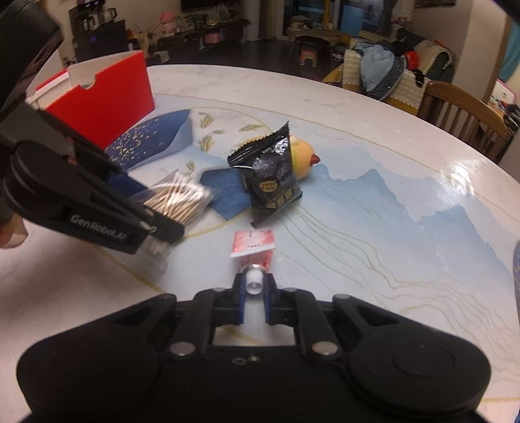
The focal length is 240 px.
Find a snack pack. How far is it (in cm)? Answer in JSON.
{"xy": [272, 174], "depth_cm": 17.6}
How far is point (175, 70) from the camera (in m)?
0.497
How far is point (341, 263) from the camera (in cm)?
19.1
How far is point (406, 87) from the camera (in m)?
1.252
